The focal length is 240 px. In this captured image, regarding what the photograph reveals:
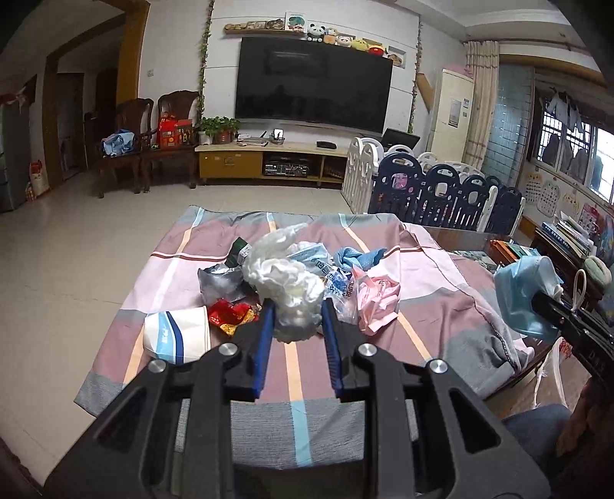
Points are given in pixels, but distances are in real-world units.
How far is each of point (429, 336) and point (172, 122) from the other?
240.6 centimetres

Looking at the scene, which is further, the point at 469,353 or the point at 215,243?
the point at 215,243

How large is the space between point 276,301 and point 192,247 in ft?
1.312

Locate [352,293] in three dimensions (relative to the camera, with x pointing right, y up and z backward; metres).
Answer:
(0.081, -0.068, -0.334)

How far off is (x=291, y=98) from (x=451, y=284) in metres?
2.402

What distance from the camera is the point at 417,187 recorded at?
147.0cm

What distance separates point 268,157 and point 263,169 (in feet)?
0.406

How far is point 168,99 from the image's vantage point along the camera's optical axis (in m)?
1.962

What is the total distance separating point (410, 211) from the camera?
157.5 centimetres

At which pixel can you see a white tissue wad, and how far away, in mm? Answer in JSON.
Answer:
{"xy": [291, 291], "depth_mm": 116}

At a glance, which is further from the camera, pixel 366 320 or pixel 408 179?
pixel 408 179

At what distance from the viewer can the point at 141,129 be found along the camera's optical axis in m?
2.057

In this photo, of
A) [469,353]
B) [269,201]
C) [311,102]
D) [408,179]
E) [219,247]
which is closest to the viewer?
[469,353]

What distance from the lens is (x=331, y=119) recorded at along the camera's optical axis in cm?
229.2

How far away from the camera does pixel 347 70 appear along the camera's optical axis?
1.975 metres

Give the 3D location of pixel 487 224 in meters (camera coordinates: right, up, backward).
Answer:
(1.738, 0.206, -1.642)

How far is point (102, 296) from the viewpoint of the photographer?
0.878m

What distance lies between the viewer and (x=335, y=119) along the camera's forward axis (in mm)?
2299
